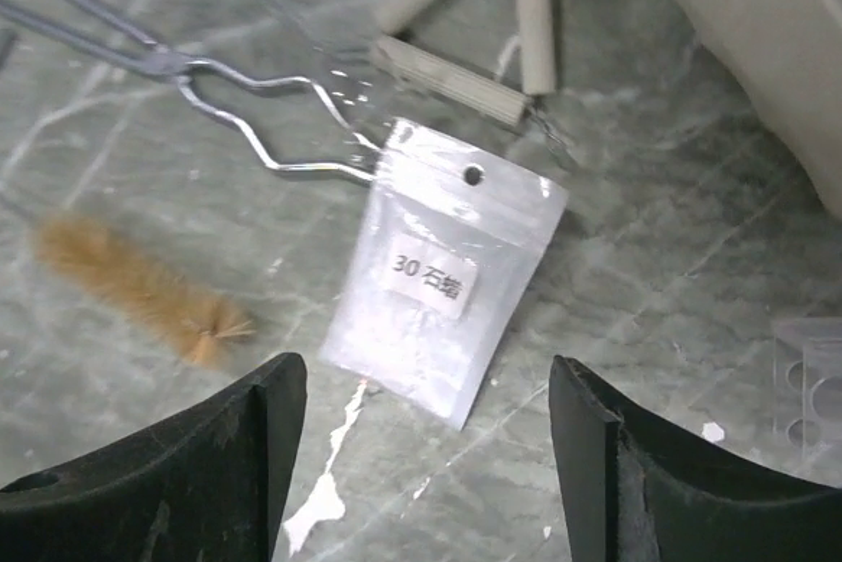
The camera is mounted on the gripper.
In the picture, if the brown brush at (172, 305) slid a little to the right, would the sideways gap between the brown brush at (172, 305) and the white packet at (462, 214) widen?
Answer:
No
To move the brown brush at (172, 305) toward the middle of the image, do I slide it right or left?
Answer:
Right
